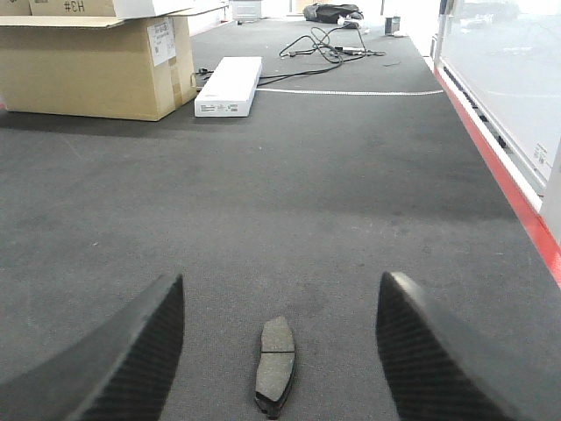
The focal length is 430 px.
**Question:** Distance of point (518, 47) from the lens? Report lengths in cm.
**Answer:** That's 87.6 cm.

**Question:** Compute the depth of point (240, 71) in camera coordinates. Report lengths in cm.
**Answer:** The depth is 134.5 cm.

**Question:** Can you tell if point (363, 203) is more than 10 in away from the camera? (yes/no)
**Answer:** yes

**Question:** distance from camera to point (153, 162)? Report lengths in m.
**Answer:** About 0.867 m from the camera.

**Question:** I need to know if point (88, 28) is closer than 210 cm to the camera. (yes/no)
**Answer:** yes

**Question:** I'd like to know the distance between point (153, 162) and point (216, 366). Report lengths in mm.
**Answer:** It's about 536 mm.

